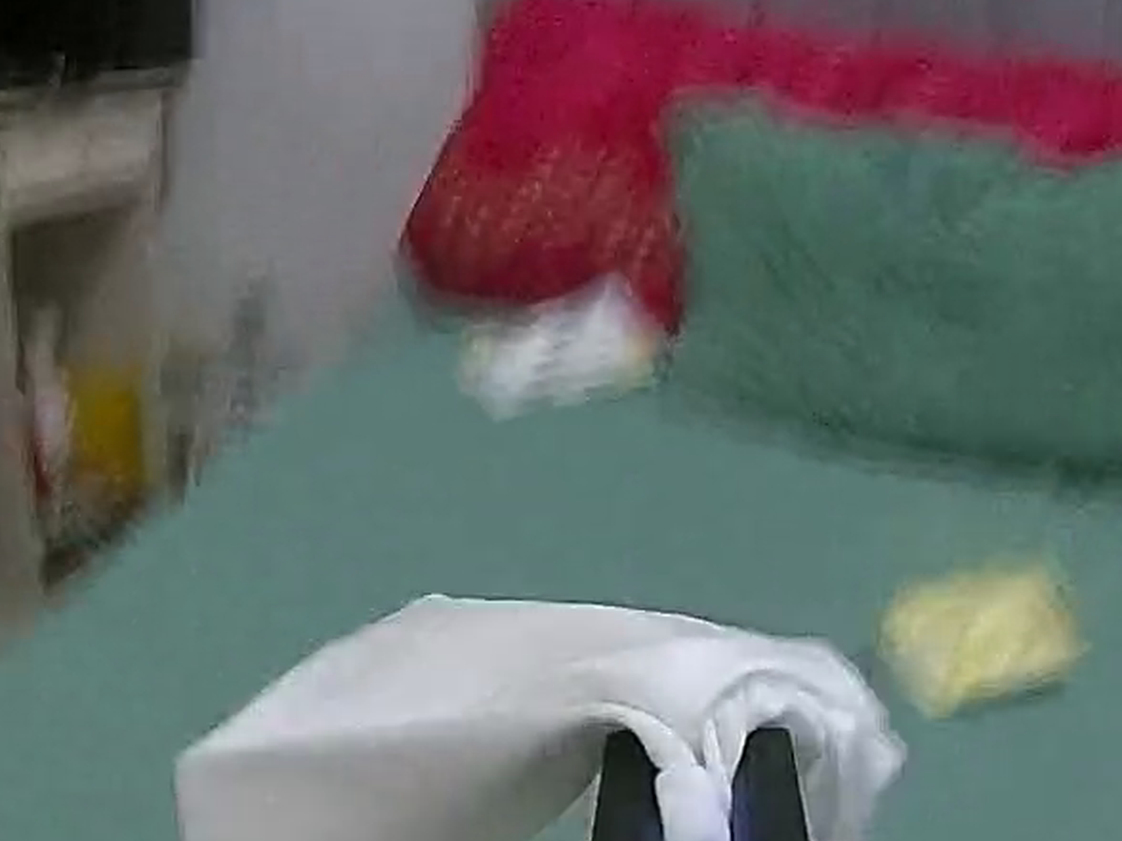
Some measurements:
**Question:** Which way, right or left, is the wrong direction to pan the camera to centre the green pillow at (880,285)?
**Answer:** left

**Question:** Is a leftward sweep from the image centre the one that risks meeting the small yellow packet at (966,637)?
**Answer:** no

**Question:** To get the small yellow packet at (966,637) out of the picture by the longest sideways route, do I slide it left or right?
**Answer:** left

